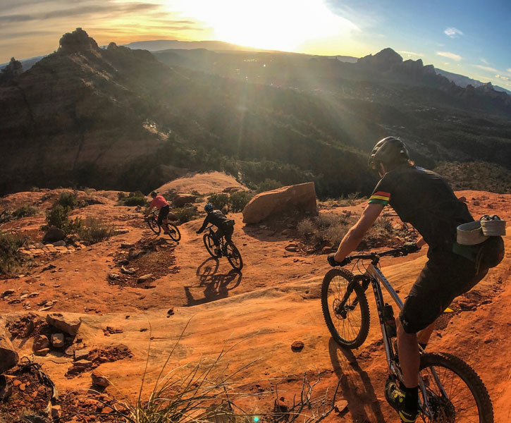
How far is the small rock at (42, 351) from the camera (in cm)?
351.4
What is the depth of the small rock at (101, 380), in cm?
295.9
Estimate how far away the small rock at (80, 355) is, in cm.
359.6
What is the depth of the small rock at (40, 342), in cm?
364.6
